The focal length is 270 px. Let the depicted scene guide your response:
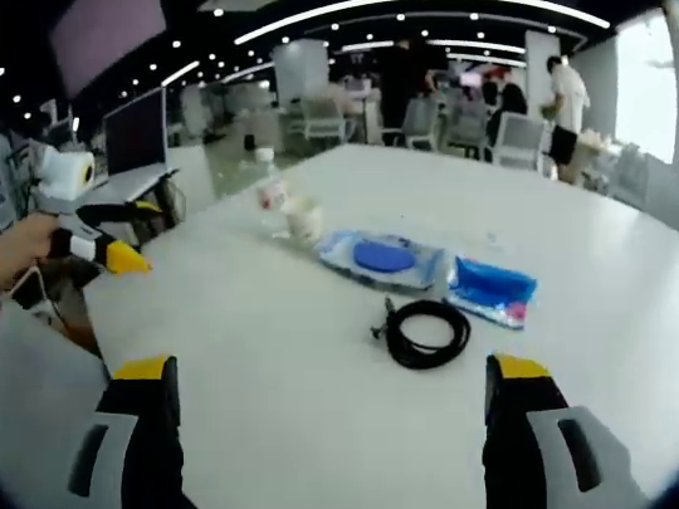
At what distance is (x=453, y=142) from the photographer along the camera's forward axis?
8.334 feet

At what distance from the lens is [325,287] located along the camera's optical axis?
1.288 feet

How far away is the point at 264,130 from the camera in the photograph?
4.42 metres

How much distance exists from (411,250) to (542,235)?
0.32m

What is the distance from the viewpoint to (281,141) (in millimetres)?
4155

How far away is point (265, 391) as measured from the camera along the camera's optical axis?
0.26 metres

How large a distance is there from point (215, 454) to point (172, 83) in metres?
6.18

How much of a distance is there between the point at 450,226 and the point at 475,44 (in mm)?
5913

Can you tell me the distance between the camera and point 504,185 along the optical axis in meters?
0.68

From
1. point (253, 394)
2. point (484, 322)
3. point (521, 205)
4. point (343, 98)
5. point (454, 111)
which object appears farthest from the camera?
point (343, 98)

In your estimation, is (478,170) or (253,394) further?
(478,170)

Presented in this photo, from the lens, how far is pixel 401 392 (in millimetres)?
248

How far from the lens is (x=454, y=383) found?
0.807 feet

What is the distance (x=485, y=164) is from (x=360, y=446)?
0.99 meters

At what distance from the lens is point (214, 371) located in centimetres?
27.5

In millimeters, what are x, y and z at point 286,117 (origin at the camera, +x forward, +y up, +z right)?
(3462, 1991, -765)

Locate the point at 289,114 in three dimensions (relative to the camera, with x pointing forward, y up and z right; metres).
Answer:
(3.359, 1.970, -0.690)

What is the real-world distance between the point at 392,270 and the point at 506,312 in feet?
0.59

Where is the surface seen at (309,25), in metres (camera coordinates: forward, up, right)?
(3.868, 4.583, -0.542)

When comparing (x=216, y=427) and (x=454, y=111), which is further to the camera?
(x=454, y=111)

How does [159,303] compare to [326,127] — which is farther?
[326,127]

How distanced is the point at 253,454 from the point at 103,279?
52.9cm

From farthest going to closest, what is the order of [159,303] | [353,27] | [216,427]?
[353,27] → [159,303] → [216,427]
